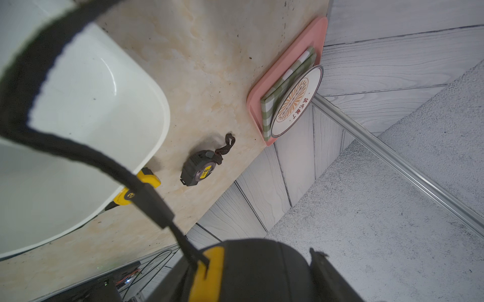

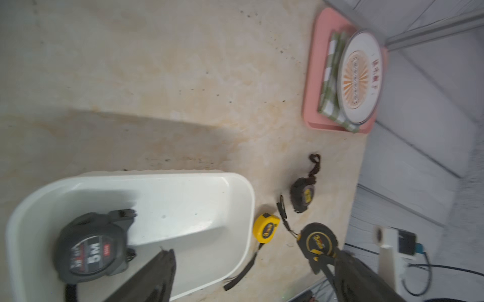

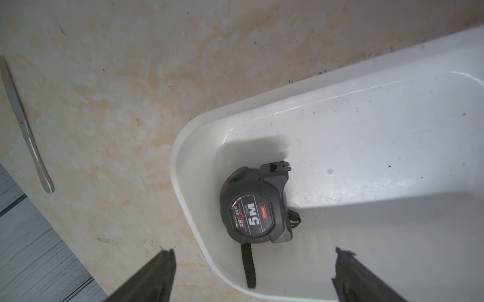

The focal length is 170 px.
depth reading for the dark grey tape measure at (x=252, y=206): 15 cm
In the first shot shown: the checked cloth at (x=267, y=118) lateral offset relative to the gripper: Right by 4 cm
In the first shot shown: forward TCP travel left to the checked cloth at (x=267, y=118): 33 cm
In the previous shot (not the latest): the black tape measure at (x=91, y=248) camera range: 19 cm
